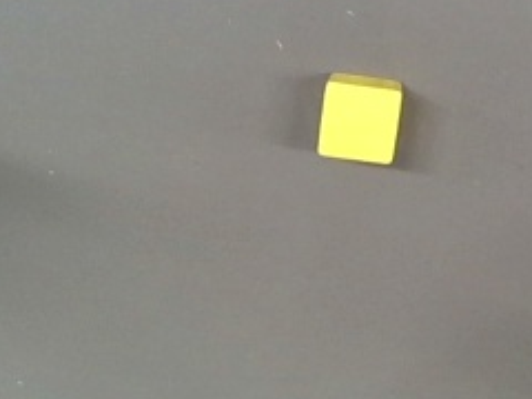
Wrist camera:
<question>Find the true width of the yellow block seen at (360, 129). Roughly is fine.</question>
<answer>About 5 centimetres across.</answer>
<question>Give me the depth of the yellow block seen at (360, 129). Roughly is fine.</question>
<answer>Estimated at 56 centimetres.</answer>
